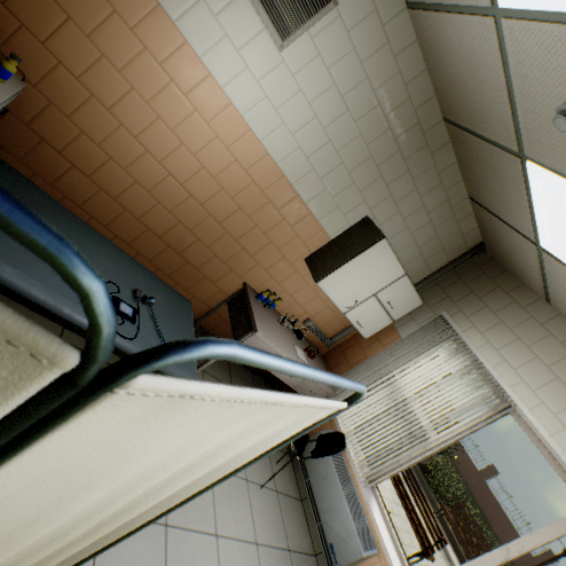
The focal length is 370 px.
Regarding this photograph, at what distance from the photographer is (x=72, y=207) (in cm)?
300

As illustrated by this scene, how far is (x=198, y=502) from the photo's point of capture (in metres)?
2.79

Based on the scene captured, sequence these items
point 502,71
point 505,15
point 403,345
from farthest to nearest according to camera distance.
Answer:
1. point 403,345
2. point 502,71
3. point 505,15

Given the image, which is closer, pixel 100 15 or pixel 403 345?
pixel 100 15

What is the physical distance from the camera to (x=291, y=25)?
8.32ft

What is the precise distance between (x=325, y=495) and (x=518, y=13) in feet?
13.6

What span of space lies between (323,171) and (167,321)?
1927 mm

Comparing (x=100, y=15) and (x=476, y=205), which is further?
(x=476, y=205)

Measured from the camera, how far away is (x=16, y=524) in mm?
650

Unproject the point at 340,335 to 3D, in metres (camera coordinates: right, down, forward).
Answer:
(0.75, 0.67, 4.79)

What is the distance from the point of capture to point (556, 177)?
2.31 metres

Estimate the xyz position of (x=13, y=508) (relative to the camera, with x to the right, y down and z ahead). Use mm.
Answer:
(-421, 350, 591)

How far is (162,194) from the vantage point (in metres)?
3.10

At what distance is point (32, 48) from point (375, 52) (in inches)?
94.1

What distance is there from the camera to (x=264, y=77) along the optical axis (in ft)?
8.91

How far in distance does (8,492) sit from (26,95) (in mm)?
2815

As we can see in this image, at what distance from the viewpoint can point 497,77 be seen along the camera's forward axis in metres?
2.20

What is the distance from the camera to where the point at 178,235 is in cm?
338

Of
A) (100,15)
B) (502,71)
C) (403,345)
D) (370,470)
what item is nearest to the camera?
(502,71)

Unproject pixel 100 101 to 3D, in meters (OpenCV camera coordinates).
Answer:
(-1.30, -1.30, 2.57)

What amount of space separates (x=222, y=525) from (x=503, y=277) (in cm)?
380

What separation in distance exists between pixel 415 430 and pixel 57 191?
4.07 meters

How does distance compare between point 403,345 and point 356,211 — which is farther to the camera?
point 403,345
